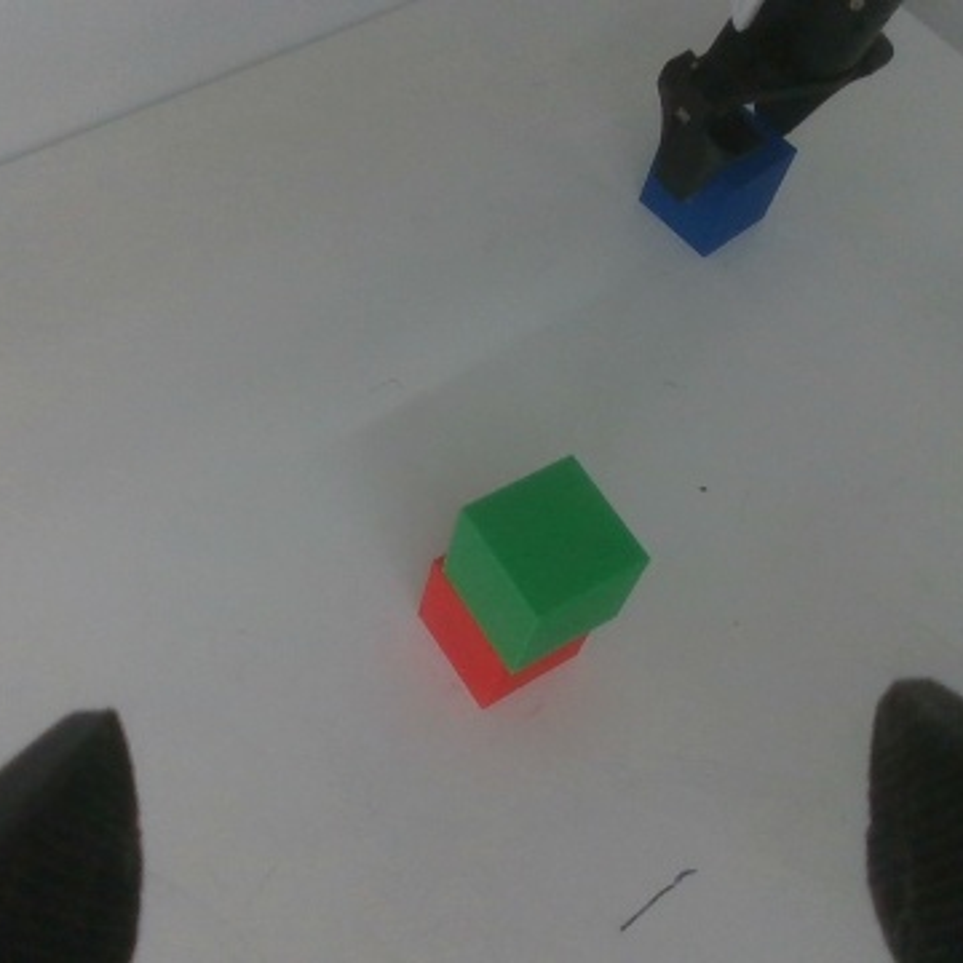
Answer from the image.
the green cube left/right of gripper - right
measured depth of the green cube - 17 inches
